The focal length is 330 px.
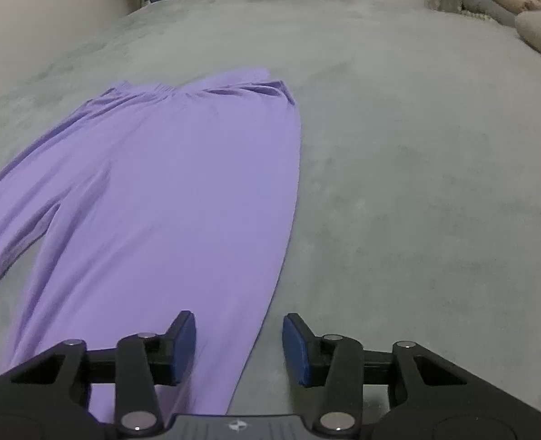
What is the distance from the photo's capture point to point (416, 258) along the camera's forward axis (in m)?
0.196

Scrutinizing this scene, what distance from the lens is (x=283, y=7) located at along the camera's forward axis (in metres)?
0.882

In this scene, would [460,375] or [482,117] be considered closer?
[460,375]

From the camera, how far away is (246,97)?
359 millimetres

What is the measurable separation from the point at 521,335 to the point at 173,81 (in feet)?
1.581

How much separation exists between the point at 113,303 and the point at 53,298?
0.153 feet

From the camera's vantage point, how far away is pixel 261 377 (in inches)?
5.83

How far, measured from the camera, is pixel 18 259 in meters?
0.211

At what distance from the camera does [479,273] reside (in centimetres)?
18.3

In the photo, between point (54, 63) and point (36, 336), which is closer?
point (36, 336)

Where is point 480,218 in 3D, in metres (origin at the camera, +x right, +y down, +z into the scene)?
(0.158, -0.004, 0.218)

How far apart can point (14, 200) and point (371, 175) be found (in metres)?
0.328

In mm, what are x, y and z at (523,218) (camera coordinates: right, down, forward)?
(204, -5, 215)

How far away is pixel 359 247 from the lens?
8.07 inches

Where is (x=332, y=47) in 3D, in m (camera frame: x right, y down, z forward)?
(0.112, -0.295, 0.520)

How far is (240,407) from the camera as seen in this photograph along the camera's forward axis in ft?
0.450

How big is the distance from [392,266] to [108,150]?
0.275 m

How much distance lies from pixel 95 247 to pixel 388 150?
24.7 centimetres

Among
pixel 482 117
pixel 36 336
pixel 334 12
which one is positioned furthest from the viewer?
pixel 334 12

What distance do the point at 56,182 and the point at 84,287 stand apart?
0.139 m

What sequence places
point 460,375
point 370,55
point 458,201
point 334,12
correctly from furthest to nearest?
point 334,12
point 370,55
point 458,201
point 460,375

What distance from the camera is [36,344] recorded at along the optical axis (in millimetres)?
156

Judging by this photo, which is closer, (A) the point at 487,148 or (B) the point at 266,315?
(B) the point at 266,315
